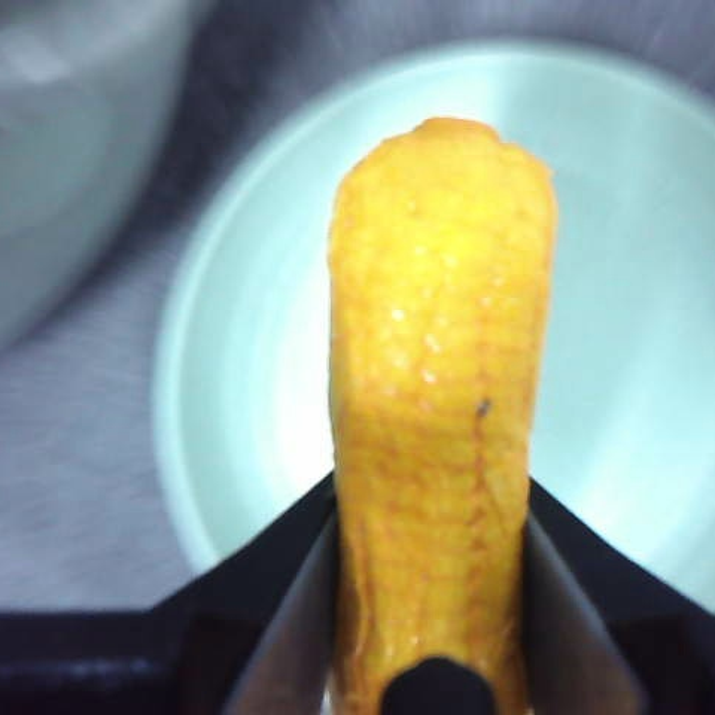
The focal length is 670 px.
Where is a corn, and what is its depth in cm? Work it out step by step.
Location: (441, 402)
Opposite edges: (331, 416), (532, 416)
Size in the image = 532 - 331 = 201 px
Real size ~ 2.9 cm
Distance = focal length * real size / size in the image = 670 * 2.9 / 201 = 9.7 cm
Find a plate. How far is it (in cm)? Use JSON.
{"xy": [684, 300], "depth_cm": 21.8}
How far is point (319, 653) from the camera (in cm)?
10.4
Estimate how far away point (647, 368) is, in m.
0.219
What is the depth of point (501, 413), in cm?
9.3
